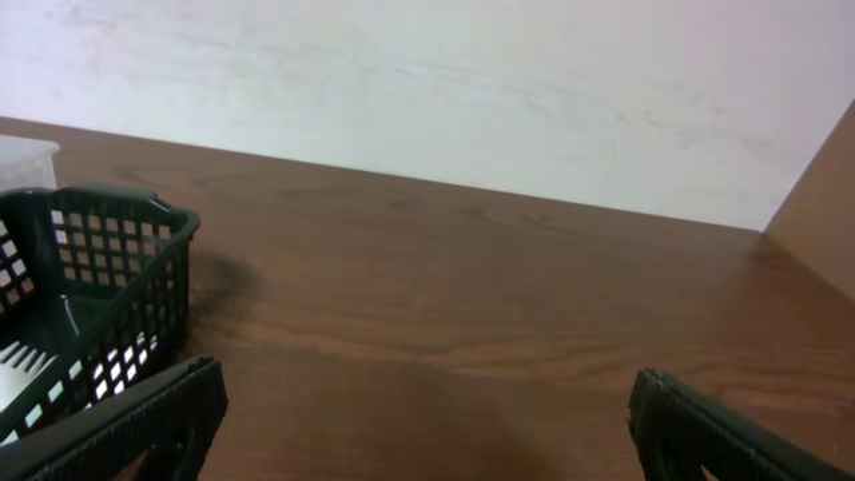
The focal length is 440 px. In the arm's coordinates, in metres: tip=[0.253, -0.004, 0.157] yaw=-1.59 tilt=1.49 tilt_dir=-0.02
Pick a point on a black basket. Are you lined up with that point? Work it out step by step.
Black basket: pixel (92, 289)
Going straight down, the gripper lands: below the image
Error right in the image: about -0.236 m
Error up in the image: about 0.193 m
Image right, in the arm's axes = (cos(yaw), sin(yaw)) = (cos(-1.59), sin(-1.59)) = (-0.019, -1.000)
Image up, in the arm's axes = (-sin(yaw), cos(yaw)) = (1.000, -0.019)
Move = error right * image right + error up * image up = -0.236 * (-0.019, -1.000) + 0.193 * (1.000, -0.019) = (0.197, 0.232) m
New position = tip + move = (0.253, -0.004) + (0.197, 0.232) = (0.450, 0.228) m
Length of the move = sqrt(0.197^2 + 0.232^2) = 0.304 m
Lined up (within 0.02 m)? 0.304 >= 0.02, so no
